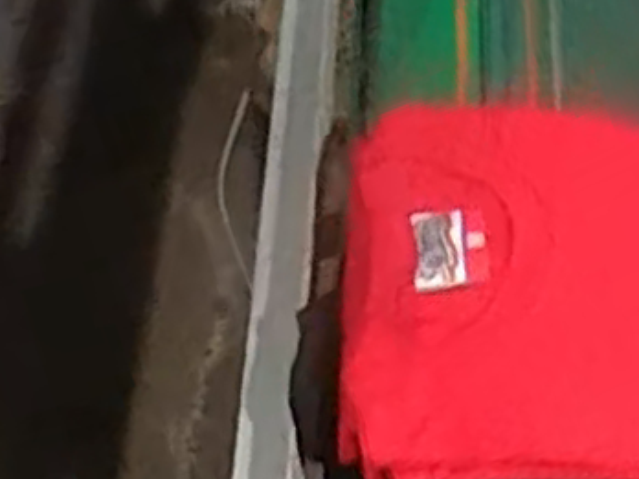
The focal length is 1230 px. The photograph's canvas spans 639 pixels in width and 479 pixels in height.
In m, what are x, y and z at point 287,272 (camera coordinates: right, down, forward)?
(-0.018, 0.019, 0.729)

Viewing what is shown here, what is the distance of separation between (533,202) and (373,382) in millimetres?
127

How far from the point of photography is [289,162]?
775 millimetres

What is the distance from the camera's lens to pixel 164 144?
2038 millimetres

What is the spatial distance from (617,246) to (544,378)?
0.087 meters

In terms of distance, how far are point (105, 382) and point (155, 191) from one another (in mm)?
318

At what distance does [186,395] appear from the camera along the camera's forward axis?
5.369ft

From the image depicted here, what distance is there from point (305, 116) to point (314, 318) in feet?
0.503

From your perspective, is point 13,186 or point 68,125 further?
point 68,125

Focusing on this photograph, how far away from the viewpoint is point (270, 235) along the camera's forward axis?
0.759 meters

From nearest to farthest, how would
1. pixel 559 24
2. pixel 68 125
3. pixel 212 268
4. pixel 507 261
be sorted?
pixel 507 261
pixel 559 24
pixel 212 268
pixel 68 125

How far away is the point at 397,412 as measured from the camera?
1.953ft

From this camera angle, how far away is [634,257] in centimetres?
61.9

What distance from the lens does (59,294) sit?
6.340 ft

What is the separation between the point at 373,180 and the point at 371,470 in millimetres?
164

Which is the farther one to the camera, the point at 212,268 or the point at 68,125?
the point at 68,125

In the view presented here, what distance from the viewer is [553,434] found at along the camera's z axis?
0.574 metres

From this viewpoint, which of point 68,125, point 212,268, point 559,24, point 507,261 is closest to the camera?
point 507,261

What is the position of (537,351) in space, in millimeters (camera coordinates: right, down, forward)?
(106, 54, 591)

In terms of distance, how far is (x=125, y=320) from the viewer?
78.45 inches

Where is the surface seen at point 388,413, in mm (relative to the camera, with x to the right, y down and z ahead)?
(34, 85, 598)

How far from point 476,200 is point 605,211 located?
6.7 cm
